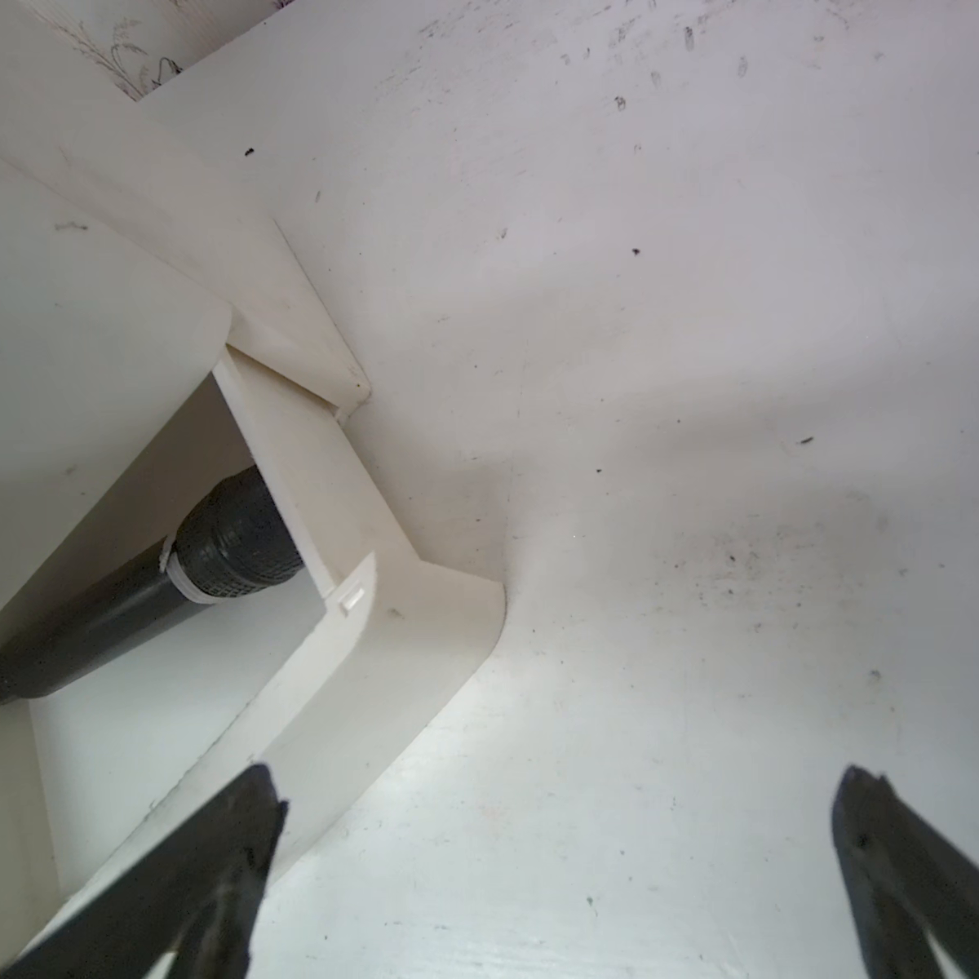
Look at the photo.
How much farther forward along the gripper's pointing direction is the microphone at (x=132, y=609) than the fingertips? (in inches) Format: JSON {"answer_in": 4.9}
Whether the microphone at (x=132, y=609) is to the gripper's right. Format: JSON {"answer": false}
